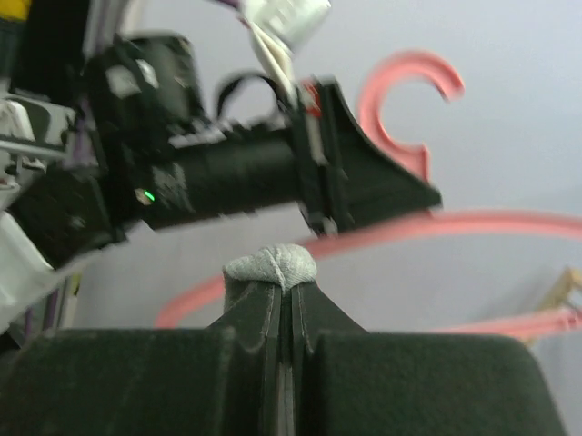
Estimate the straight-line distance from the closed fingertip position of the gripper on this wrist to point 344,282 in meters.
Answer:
0.483

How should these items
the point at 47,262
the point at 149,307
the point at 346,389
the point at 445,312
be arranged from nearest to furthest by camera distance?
the point at 346,389 < the point at 47,262 < the point at 445,312 < the point at 149,307

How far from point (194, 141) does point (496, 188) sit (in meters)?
0.497

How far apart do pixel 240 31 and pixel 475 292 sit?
1.927ft

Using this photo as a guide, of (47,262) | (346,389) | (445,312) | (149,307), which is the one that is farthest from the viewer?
(149,307)

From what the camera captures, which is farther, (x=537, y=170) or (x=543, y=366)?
(x=543, y=366)

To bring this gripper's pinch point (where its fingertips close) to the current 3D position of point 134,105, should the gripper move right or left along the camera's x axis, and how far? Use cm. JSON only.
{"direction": "left", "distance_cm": 9.3}

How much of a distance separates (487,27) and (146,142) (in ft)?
1.690

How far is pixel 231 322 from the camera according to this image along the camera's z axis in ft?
0.267

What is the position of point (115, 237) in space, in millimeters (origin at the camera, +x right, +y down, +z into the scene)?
(-116, 10, 234)

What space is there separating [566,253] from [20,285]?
0.711 m

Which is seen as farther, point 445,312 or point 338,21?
point 445,312

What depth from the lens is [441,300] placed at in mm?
607

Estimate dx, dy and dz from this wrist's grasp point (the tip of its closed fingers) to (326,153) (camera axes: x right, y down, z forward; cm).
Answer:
(2.4, -6.2, 7.4)

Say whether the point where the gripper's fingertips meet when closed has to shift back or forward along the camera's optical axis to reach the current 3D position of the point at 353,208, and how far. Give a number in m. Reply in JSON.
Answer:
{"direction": "forward", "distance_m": 0.091}

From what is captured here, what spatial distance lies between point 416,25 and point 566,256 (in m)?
0.432

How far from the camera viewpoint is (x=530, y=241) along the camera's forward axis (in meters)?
0.566

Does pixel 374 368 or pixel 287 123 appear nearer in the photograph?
pixel 374 368

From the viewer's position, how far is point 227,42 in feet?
1.949

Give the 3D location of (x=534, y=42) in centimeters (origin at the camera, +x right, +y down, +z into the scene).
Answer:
(34.3, -25.4, 49.8)

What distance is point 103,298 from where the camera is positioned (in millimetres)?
670

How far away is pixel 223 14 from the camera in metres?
0.590

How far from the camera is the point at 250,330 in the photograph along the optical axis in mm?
76

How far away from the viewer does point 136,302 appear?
66.5 centimetres

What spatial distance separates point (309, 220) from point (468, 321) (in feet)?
1.688

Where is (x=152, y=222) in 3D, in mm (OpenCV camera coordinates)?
(-89, 1, 229)

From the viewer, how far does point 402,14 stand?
0.520 meters
